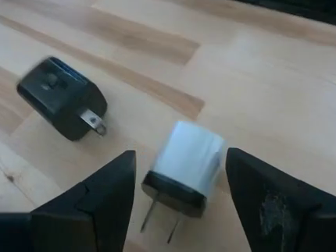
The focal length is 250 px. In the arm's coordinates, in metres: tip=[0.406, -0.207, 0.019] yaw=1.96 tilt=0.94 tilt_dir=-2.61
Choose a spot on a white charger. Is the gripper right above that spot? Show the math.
White charger: pixel (182, 164)
Going straight down, the gripper lands at: (184, 157)
Offset right in the picture ≈ -0.002 m
Offset up in the picture ≈ -0.004 m
Picture right, in the arm's axes = (cos(yaw), sin(yaw)) = (cos(1.96), sin(1.96)) = (-0.379, 0.925)
Picture up, in the arm's axes = (-sin(yaw), cos(yaw)) = (-0.925, -0.379)
Move = offset right · picture right + offset up · picture up = -0.002 · (-0.379, 0.925) + (-0.004) · (-0.925, -0.379) = (0.004, 0.000) m
New position = tip + move = (0.406, -0.207) + (0.004, 0.000) = (0.410, -0.207) m
Distance to move = √(0.004² + 0.000²) = 0.004 m
Lined up (within 0.02 m)? 0.004 < 0.02, so yes
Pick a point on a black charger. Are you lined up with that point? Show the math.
Black charger: pixel (61, 105)
Going straight down, the gripper lands at: (184, 157)
Offset right in the picture ≈ -0.062 m
Offset up in the picture ≈ 0.032 m
Picture right, in the arm's axes = (cos(yaw), sin(yaw)) = (cos(1.96), sin(1.96)) = (-0.379, 0.925)
Picture up, in the arm's axes = (-sin(yaw), cos(yaw)) = (-0.925, -0.379)
Move = offset right · picture right + offset up · picture up = -0.062 · (-0.379, 0.925) + 0.032 · (-0.925, -0.379) = (-0.006, -0.069) m
New position = tip + move = (0.406, -0.207) + (-0.006, -0.069) = (0.400, -0.276) m
Distance to move = √((-0.006)² + (-0.069)²) = 0.069 m
Lined up (within 0.02 m)? 0.069 ≥ 0.02, so no
